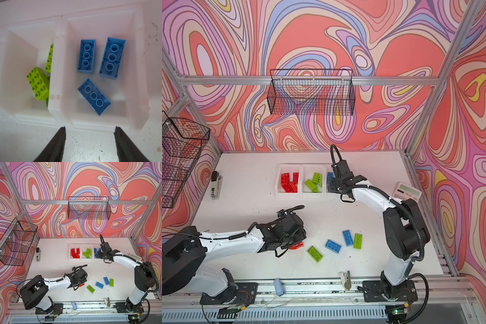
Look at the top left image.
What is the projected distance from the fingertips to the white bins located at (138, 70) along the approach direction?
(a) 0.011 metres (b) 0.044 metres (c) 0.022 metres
b
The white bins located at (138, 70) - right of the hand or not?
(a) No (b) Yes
b
